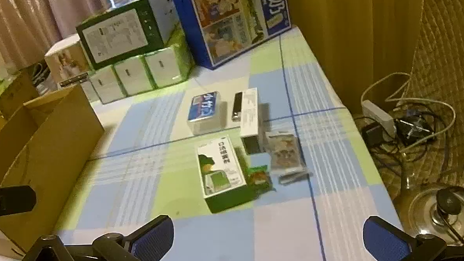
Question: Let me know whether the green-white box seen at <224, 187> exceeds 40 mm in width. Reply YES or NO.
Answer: YES.

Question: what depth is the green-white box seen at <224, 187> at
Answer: 360 mm.

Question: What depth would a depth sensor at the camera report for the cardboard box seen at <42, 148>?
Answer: 389 mm.

